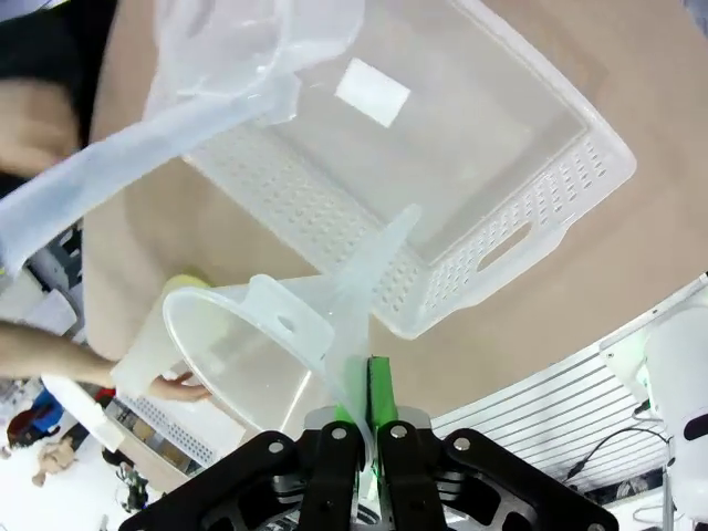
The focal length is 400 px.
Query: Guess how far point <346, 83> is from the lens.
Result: 288 millimeters, roughly.
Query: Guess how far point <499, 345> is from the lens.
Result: 377 millimeters, roughly.
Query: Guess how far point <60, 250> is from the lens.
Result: 1949 millimeters, roughly.
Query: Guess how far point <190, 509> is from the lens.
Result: 75 millimeters, roughly.
